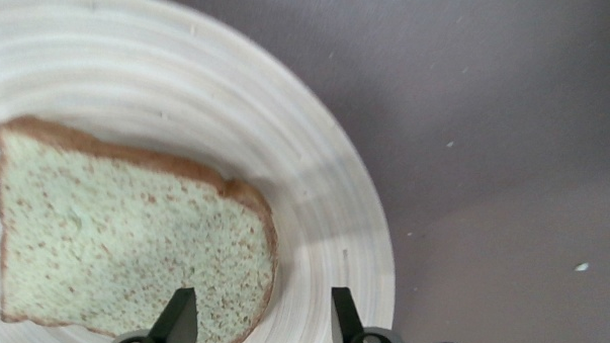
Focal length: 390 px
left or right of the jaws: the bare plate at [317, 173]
right

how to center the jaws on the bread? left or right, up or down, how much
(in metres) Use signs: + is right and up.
[-0.069, 0.021]

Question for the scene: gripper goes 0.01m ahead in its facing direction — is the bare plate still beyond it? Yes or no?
yes

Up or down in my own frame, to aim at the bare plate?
up

